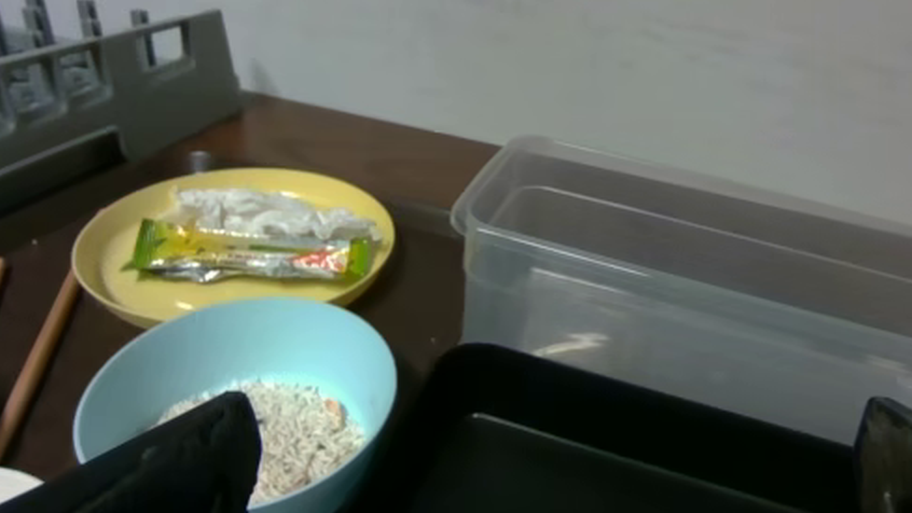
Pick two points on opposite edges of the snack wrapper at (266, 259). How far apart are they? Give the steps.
Real span ~ 13.9 cm
Endpoints: (135, 247), (369, 269)
Apparent span = sqrt((369 - 135)**2 + (269 - 247)**2) = 235 px
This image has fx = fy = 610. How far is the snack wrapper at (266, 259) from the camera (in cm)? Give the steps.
Depth = focal length * real span / apparent span = 610 * 13.9 / 235 = 36.1 cm
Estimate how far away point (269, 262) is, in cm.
37.6
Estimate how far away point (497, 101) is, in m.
0.61
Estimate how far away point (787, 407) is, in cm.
29.4
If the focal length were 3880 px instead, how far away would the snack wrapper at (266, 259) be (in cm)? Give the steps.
Depth = focal length * real span / apparent span = 3880 * 13.9 / 235 = 229.5 cm
